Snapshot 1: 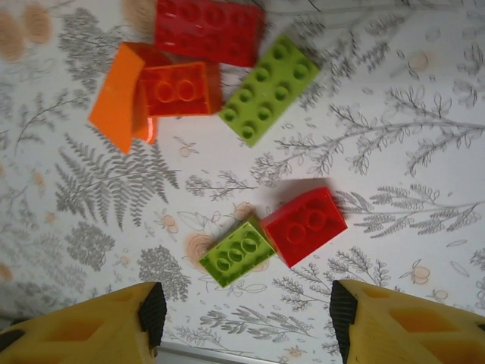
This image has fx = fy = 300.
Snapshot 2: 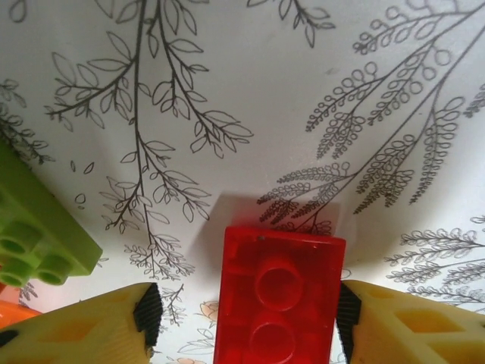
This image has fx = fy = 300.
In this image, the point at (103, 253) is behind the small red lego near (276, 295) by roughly 2.7 cm.
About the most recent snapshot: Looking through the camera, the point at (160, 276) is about 11.2 cm away.
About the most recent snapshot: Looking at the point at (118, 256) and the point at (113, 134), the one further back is the point at (118, 256).
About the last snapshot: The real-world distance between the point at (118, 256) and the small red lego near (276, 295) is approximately 6.1 cm.
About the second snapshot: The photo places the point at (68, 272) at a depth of 9.4 cm.
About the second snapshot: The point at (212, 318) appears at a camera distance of 13.1 cm.
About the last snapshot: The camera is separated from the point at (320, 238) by 7.7 cm.
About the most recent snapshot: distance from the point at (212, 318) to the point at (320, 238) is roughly 7.9 cm
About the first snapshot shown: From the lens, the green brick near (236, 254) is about 23.4 cm away.
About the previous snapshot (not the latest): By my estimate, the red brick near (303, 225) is 19.0 cm from the camera.
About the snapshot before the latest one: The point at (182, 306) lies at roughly 28.8 cm from the camera.
